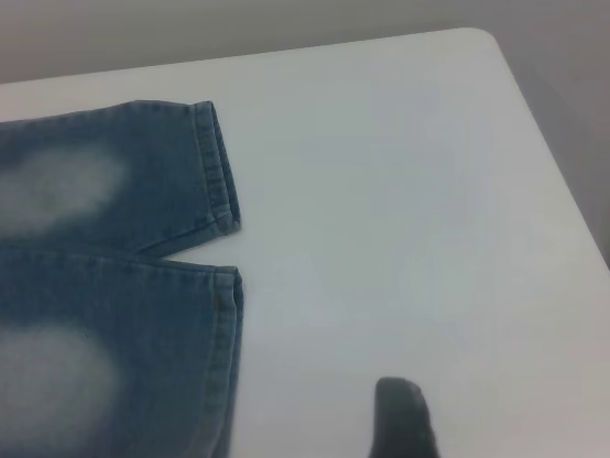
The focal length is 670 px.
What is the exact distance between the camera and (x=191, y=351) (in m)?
0.49

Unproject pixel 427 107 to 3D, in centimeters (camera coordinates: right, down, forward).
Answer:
(11.9, -11.8, 65.5)

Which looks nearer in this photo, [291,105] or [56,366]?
[56,366]

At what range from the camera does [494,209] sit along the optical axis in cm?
56.4

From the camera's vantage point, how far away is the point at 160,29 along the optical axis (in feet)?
2.56

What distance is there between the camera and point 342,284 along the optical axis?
521mm

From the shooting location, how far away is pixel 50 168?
0.62 meters

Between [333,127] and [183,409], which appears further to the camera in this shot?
[333,127]

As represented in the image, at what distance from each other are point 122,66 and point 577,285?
0.57 meters

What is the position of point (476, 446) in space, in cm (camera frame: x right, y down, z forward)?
(11.0, 14.0, 43.3)

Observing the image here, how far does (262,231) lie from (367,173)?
0.11 m

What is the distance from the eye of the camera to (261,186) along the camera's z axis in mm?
596

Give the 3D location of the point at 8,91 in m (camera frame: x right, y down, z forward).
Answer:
(-0.316, -0.146, 0.717)

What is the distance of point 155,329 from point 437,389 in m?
0.21

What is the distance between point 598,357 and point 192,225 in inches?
12.89

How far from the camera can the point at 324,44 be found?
2.633ft

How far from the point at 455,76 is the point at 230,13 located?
0.877 ft

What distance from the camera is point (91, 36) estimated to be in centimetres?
78.0

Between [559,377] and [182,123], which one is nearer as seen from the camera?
[559,377]

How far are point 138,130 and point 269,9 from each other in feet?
0.75

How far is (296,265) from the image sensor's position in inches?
21.08
